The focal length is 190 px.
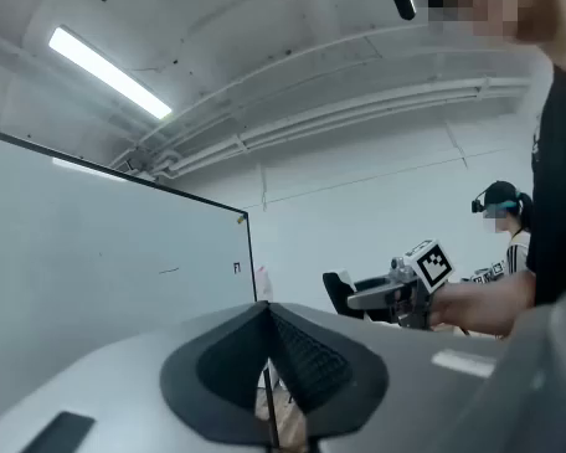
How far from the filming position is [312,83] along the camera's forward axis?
2052 millimetres

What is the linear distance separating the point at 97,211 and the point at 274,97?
250.9 cm

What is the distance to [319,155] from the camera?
7.623 feet

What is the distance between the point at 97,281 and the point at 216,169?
8.919 feet

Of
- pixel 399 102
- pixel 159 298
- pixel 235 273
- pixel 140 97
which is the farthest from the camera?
pixel 399 102

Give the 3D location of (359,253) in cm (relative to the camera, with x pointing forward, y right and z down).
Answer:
(199.5, 82.9, 30.1)

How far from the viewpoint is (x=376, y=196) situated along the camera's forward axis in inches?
79.87

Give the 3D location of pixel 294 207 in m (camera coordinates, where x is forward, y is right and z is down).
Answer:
(2.307, 0.147, -0.229)

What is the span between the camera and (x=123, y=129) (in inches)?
78.26

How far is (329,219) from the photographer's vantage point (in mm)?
2157

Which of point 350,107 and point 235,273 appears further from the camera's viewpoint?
point 350,107

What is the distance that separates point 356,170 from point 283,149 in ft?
3.38

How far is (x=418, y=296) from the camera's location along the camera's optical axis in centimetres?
26.8

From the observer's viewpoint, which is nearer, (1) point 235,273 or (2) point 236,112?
(1) point 235,273

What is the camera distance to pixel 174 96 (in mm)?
1983

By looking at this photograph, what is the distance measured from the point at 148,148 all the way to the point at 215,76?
1.69 metres

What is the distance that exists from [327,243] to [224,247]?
1455 mm

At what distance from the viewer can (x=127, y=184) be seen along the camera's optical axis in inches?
19.34

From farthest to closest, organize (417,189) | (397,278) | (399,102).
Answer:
(417,189), (399,102), (397,278)

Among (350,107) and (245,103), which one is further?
(245,103)

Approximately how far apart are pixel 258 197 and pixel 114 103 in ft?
7.89

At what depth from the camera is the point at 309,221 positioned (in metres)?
2.22

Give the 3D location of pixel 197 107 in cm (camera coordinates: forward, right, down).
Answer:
(220.7, -119.8, -171.6)
